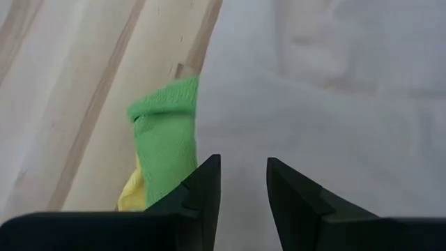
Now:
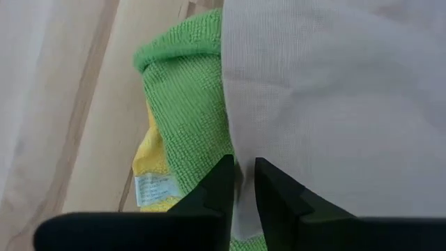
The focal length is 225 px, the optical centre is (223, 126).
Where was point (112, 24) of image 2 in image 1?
[113, 77]
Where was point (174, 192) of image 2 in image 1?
hidden
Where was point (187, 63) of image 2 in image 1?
[169, 118]
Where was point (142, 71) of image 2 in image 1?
[133, 121]
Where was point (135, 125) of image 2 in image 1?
[125, 163]
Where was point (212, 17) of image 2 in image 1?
[190, 83]
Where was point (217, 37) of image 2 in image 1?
[194, 100]
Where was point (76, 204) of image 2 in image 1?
hidden
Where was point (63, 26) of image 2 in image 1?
[73, 78]
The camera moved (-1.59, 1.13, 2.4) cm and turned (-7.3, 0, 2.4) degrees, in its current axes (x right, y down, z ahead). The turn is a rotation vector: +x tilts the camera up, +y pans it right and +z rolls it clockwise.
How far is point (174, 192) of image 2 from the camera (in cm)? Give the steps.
In image 1: hidden, so can't triangulate
Depth by eye ≈ 13.7 cm
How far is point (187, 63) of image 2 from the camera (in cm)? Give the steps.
In image 1: (169, 118)
Lens distortion: small
Corrected for the turn = (169, 118) rotated by (7.3, 0, -2.4) degrees = (167, 91)
Parallax in y = 91 − 63 = 28 px
Pixels from centre = 91 − 126 = -35 px
Depth = (focal length × move down − pixels from centre × move ahead) ÷ parallax = (225 × 1.13 − (-35) × 2.4) ÷ 28 = (254.25 − (-84)) ÷ 28 = 338.25 ÷ 28 = 12.1 cm
